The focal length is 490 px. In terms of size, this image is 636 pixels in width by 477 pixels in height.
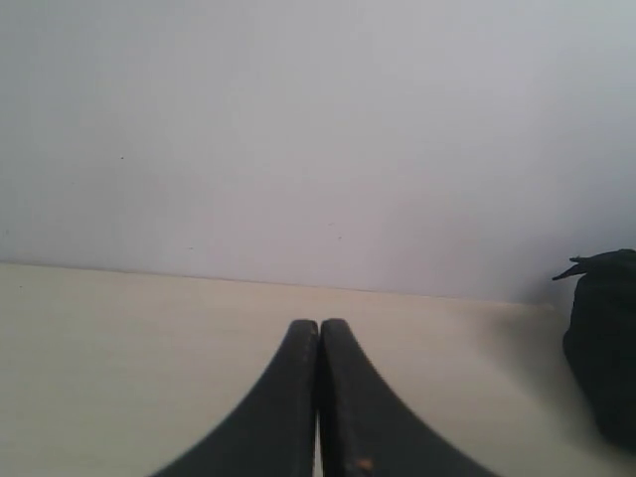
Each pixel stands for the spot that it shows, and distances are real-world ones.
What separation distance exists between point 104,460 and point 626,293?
53.9 centimetres

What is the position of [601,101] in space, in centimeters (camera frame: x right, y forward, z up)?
(37.7, 65.2, 15.5)

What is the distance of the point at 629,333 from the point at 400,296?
0.997 feet

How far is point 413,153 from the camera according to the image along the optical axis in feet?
2.18

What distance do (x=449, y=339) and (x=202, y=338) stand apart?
1.022ft

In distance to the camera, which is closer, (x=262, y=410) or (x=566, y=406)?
(x=262, y=410)

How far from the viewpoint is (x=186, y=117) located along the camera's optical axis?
0.63 meters

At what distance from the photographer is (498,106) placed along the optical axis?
64.6cm

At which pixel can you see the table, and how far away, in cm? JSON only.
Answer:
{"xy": [120, 369], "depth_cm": 49.6}

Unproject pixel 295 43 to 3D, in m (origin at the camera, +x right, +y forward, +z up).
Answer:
(-0.025, 0.603, 0.216)

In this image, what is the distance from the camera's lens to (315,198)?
679 millimetres

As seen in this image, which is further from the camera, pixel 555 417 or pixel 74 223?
pixel 74 223

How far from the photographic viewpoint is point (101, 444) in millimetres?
402

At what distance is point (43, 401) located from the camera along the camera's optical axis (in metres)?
0.44

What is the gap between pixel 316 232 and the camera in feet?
2.29

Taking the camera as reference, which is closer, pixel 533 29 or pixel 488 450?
pixel 488 450

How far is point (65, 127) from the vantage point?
2.058 ft

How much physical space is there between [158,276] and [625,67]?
687mm
